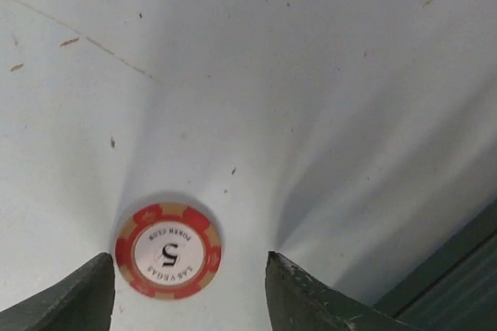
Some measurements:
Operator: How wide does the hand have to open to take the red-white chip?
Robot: ~4.0 cm
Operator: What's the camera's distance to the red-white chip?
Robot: ~15.3 cm
